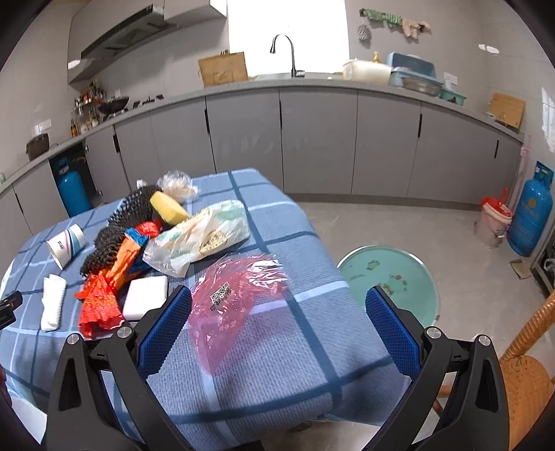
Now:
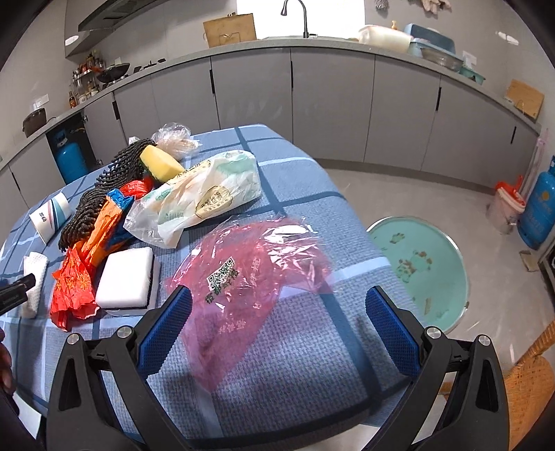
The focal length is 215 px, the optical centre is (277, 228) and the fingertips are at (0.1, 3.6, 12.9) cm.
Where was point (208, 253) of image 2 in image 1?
[211, 280]
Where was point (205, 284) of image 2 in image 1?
[209, 301]
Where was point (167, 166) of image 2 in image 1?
[174, 211]
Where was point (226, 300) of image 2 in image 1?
[223, 311]
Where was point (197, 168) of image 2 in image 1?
[199, 215]
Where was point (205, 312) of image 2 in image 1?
[209, 320]
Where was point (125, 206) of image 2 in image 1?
[142, 243]
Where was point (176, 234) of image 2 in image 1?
[185, 266]
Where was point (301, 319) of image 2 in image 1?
[277, 325]
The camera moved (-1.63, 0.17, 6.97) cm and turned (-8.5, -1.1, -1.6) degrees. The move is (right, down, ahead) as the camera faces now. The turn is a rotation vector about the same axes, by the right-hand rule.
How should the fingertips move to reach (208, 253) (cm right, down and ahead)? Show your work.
Match in image 1: (211, 280)
Lens distortion: small
Without the rotation = (211, 280) rotated by (8.5, 1.1, 1.6) degrees = (216, 245)
Shift in x = 216 − 208 = 8 px, too small to triangulate
Depth ≈ 16.2 cm
Right of the camera ≈ -5.4 cm
Down from the camera ≈ 2.0 cm
From the fingertips = (right, down, depth) − fingertips = (-5.4, 2.0, 16.2) − (0.1, 3.6, 12.9) = (-5.5, -1.6, 3.3) cm
Is that point where the fingertips would close? no
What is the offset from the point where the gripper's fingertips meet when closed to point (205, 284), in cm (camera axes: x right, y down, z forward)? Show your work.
Match in image 1: (209, 301)
Lens distortion: too large to triangulate
Depth ≈ 14.6 cm
Right of the camera ≈ -5.2 cm
Down from the camera ≈ 4.1 cm
From the fingertips = (right, down, depth) − fingertips = (-5.2, 4.1, 14.6) − (0.1, 3.6, 12.9) = (-5.3, 0.5, 1.7) cm
Is that point where the fingertips would close? no
